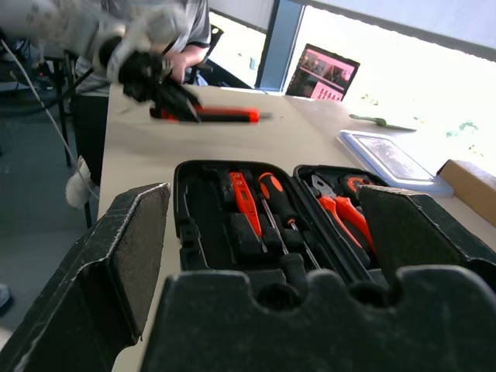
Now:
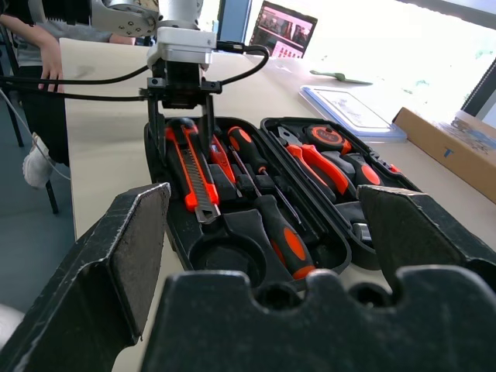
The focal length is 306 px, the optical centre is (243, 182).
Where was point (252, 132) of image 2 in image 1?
[284, 179]
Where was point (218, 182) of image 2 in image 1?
[244, 234]
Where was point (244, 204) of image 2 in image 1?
[269, 259]
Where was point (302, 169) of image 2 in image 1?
[334, 225]
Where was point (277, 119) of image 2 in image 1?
[311, 167]
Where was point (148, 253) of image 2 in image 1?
on the gripper
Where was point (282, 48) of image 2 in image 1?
[322, 89]
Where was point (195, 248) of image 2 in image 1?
hidden
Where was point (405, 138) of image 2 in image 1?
[451, 193]
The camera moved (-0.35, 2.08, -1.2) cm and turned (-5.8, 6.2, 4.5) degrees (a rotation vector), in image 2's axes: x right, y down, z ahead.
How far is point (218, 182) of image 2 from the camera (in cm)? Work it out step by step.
Same point in image 1: (244, 234)
Lens distortion: small
Corrected for the turn = (244, 234) rotated by (5.8, -6.2, -4.5) degrees = (214, 204)
Parallax in y = 204 − 182 = 22 px
Pixels from centre = 204 − 182 = 22 px
Depth = (focal length × move down − pixels from centre × move ahead) ÷ parallax = (306 × 2.08 − 22 × (-1.2)) ÷ 22 = (636.48 − (-26.4)) ÷ 22 = 662.88 ÷ 22 = 30.1 cm
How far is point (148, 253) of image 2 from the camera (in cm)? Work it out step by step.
Same point in image 1: it moves with the camera, so can't triangulate
Depth ≈ 7.8 cm
